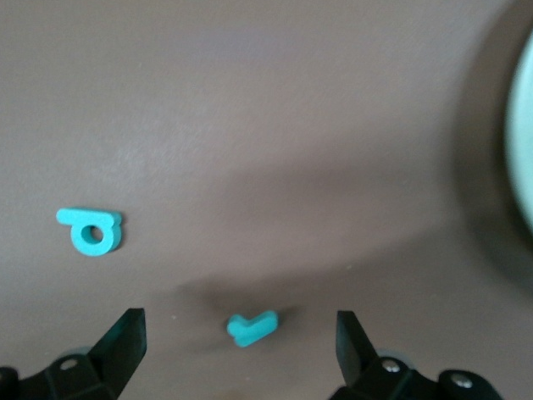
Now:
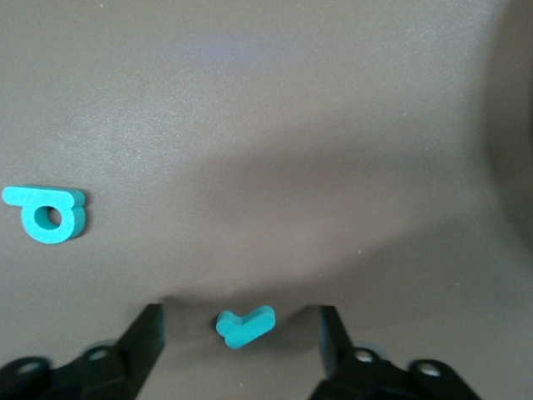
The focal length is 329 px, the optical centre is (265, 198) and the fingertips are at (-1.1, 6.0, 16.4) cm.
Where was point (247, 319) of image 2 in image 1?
[254, 322]
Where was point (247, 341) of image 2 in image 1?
[253, 341]
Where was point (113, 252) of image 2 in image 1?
[143, 262]
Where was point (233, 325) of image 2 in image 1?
[241, 326]
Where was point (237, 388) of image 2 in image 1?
[244, 382]
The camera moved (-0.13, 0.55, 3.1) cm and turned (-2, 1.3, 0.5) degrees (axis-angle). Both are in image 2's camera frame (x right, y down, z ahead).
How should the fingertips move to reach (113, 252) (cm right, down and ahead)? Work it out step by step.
Same point in image 1: (143, 262)
Lens distortion: small
Without the rotation = (143, 262) rotated by (2, -1.3, -0.5) degrees = (136, 252)
Shift in x = 136 - 113 = 23 px
Pixels from centre = 136 - 265 = -129 px
Depth = (focal length · move right - pixels from centre · move ahead) / shift = (329 · (-0.13) - (-129) · 3.1) / 23 = (-42.77 - (-399.9)) / 23 = 357.13 / 23 = 15.5 cm
Right of the camera = (x - centre x) · depth / focal length = (113 - 265) · 15.5 / 329 = -7.2 cm
Down from the camera = (y - centre y) · depth / focal length = (252 - 198) · 15.5 / 329 = 2.5 cm
Offset = (right, down, depth) - fingertips = (-7.2, 2.5, 15.5) - (-1.1, 6.0, 16.4) = (-6.1, -3.5, -0.9) cm
Would the fingertips close on that exact spot? no
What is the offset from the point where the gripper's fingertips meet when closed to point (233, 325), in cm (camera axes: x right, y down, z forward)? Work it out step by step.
Same point in image 1: (241, 326)
Lens distortion: small, but the point shifts too little to triangulate reliably
Depth ≈ 14.9 cm
Right of the camera = (x - centre x) · depth / focal length = (233 - 265) · 14.9 / 329 = -1.4 cm
Down from the camera = (y - centre y) · depth / focal length = (325 - 198) · 14.9 / 329 = 5.8 cm
Offset = (right, down, depth) - fingertips = (-1.4, 5.8, 14.9) - (-1.1, 6.0, 16.4) = (-0.3, -0.2, -1.5) cm
Would the fingertips close on that exact spot? yes
